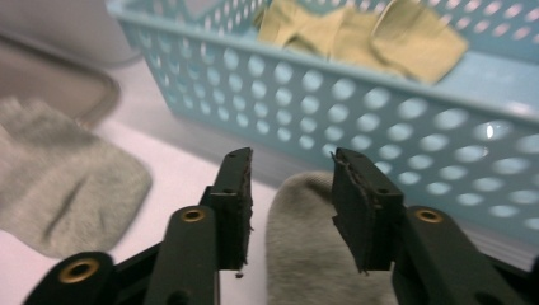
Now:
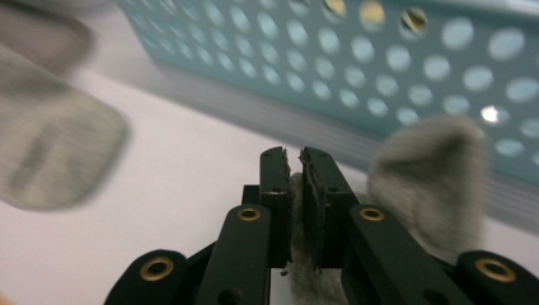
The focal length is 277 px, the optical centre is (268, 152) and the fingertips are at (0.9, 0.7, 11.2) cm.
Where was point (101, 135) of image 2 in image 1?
[126, 186]
